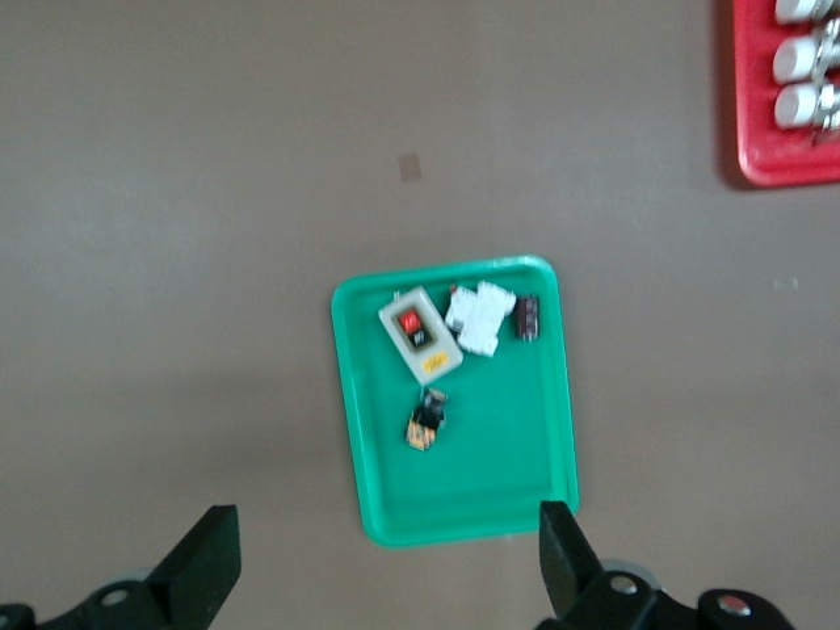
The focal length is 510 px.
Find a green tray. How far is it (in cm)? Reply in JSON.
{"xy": [500, 458], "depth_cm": 63.2}
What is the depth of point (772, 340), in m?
0.618
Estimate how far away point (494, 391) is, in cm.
62.3
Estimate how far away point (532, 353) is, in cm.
61.7
